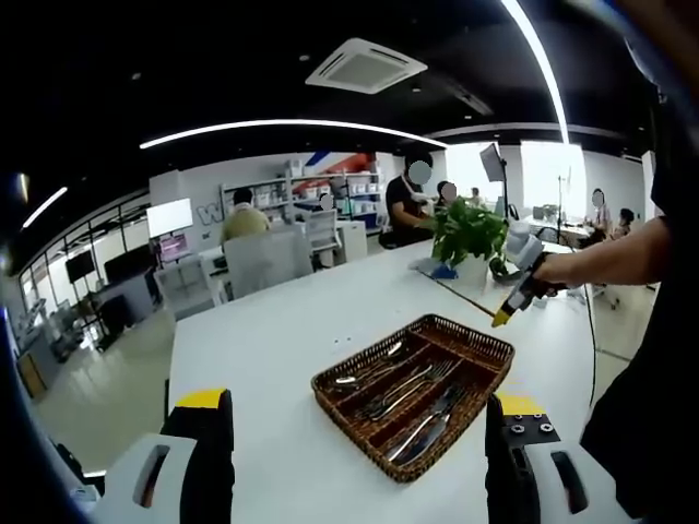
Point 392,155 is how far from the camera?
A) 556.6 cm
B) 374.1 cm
A
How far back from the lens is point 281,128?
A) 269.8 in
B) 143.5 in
B
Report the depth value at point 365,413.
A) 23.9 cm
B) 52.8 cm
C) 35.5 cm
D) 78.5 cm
C
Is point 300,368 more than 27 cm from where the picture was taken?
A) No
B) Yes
B
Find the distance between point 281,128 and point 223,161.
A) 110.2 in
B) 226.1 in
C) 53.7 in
C
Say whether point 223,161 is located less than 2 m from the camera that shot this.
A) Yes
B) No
B
